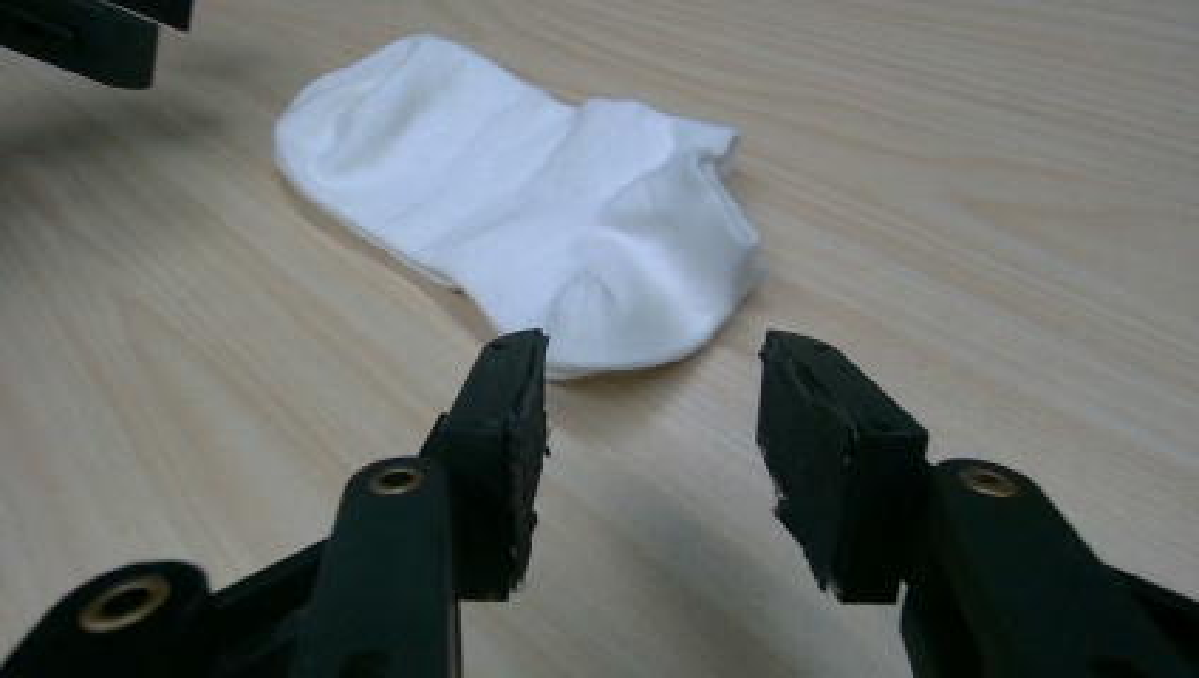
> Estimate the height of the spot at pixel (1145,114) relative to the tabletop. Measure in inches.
0.0 in.
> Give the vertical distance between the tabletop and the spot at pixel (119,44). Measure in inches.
2.0 in.
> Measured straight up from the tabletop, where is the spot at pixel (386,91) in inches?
0.7 in.
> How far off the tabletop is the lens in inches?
5.1 in.
